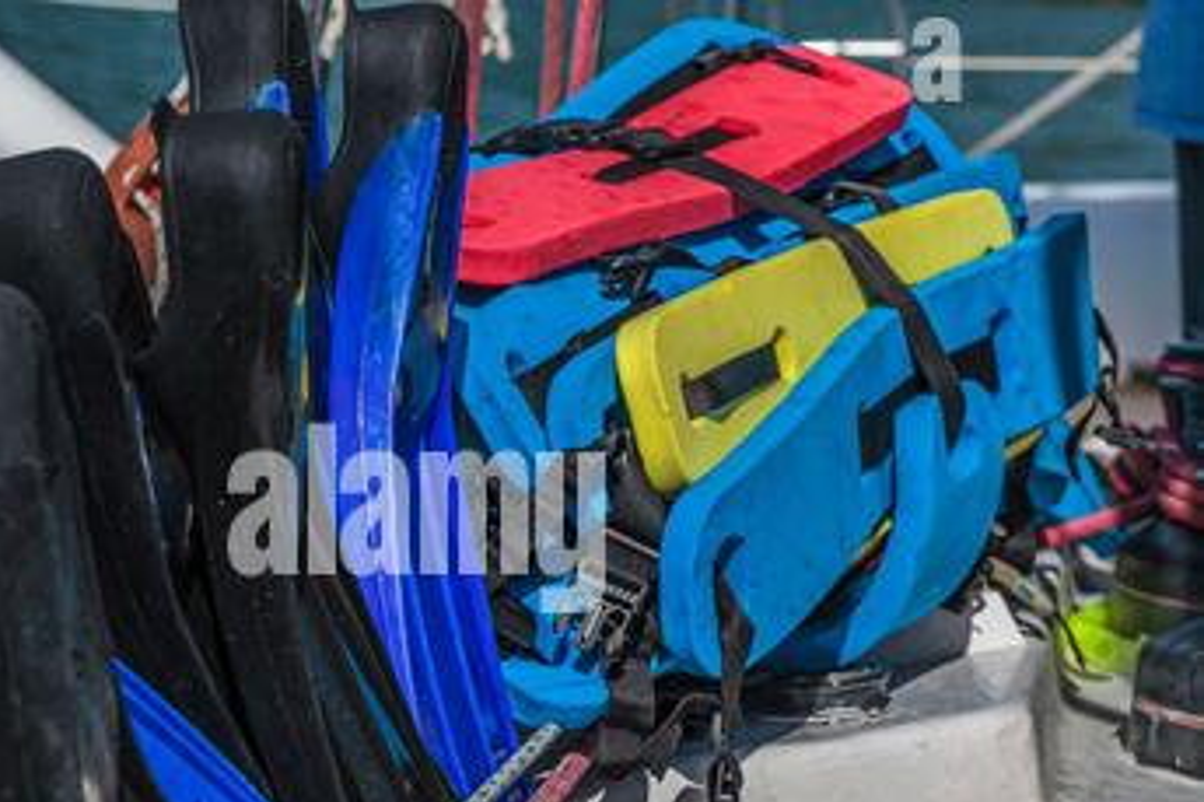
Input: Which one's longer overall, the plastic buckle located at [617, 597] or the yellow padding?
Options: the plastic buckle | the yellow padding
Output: the yellow padding
